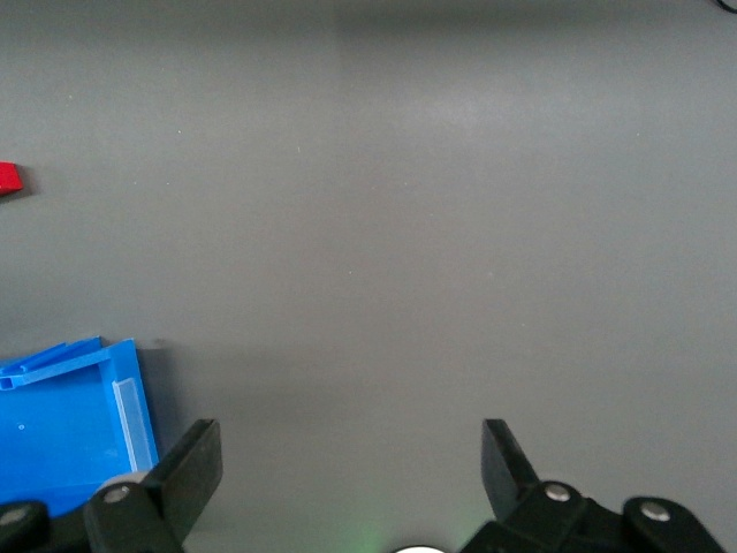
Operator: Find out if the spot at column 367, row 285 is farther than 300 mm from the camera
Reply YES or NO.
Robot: YES
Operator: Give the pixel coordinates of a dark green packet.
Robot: I don't see a dark green packet.
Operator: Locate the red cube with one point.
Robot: column 8, row 177
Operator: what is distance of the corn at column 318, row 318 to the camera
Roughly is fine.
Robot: I can't see the corn here.
